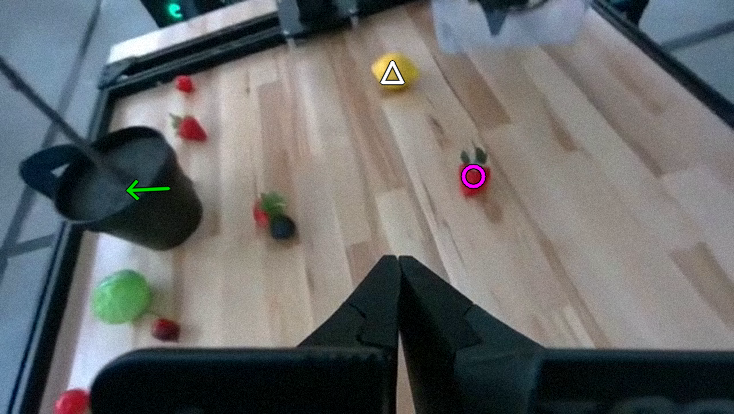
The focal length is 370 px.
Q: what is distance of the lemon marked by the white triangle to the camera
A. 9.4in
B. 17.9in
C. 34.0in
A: B. 17.9in
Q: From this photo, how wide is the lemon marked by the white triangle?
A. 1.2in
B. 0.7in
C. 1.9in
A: C. 1.9in
